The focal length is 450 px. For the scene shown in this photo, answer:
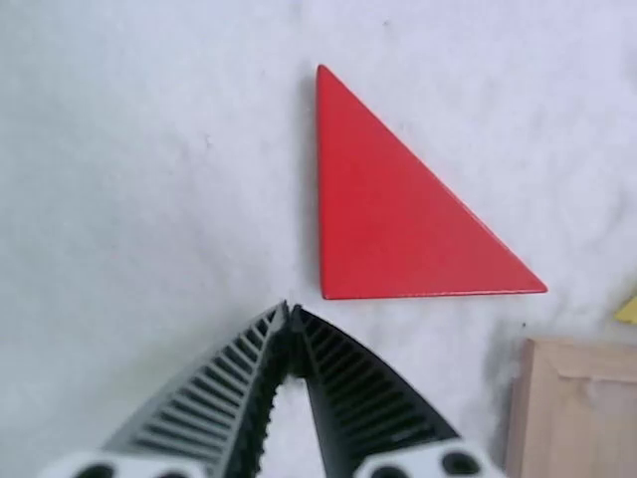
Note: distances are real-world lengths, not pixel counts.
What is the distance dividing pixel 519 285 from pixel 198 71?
0.111 m

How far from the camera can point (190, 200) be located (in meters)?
0.130

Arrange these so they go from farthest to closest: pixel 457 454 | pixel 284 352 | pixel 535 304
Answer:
pixel 535 304 → pixel 284 352 → pixel 457 454

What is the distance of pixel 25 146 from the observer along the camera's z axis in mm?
126

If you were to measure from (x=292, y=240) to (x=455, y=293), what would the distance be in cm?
4.9

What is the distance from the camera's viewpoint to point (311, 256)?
5.21 inches

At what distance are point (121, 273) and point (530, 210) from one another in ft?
0.403

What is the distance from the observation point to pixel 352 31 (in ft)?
0.445

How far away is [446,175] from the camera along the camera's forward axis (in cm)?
13.7

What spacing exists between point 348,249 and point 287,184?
1.06 inches

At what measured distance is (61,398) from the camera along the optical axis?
0.125m

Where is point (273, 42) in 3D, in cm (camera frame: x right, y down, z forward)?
(-1.3, -5.8, 13.3)

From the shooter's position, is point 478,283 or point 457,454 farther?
point 478,283

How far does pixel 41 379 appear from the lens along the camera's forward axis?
0.125m

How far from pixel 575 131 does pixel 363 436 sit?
0.379 feet

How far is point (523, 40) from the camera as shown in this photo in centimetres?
14.1

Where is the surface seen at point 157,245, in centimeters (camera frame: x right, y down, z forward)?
(-4.6, 0.2, 12.8)

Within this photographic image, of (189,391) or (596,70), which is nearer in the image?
(189,391)

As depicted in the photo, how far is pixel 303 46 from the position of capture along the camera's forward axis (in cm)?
13.4

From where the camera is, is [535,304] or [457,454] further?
[535,304]

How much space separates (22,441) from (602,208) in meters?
0.185

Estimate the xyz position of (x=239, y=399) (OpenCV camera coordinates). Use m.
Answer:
(-0.017, 0.033, 0.094)

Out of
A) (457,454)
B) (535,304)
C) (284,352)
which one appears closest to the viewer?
(457,454)
